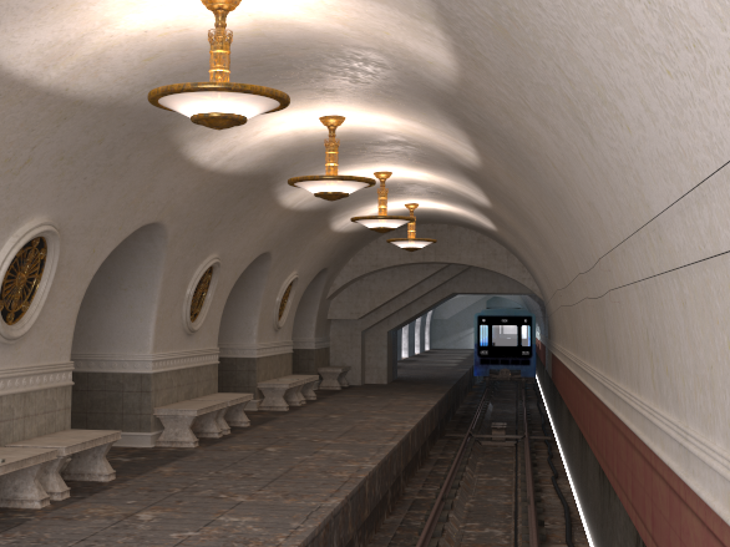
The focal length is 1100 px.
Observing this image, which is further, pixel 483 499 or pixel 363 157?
pixel 483 499

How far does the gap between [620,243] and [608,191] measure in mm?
327

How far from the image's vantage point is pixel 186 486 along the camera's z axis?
1129 cm

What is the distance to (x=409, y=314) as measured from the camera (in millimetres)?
29254

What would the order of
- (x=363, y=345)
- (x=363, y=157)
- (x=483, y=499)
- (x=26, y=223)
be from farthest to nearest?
(x=363, y=345)
(x=483, y=499)
(x=363, y=157)
(x=26, y=223)

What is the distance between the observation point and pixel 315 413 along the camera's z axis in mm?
20150

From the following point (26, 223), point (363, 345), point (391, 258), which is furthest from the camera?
point (363, 345)

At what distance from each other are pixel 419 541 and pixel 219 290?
20.2 feet

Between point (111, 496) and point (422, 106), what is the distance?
4.81m

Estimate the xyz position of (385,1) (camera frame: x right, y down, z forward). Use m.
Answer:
(0.13, -1.74, 7.02)

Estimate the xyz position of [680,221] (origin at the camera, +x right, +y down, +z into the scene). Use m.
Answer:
(1.24, -0.21, 4.41)

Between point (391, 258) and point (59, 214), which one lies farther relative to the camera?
point (391, 258)

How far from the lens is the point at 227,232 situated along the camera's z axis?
16.1 m

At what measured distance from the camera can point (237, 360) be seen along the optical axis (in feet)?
67.6

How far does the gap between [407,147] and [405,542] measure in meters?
4.98

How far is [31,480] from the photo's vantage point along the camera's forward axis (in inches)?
391

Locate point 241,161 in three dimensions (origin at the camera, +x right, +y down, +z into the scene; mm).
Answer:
(-1537, -1391, 13601)

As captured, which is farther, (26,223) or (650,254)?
(26,223)

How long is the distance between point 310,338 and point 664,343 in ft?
68.6

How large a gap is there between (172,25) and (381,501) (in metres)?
8.41

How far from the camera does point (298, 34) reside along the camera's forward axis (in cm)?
878

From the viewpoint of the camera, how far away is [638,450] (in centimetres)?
763

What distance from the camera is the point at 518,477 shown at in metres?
19.6
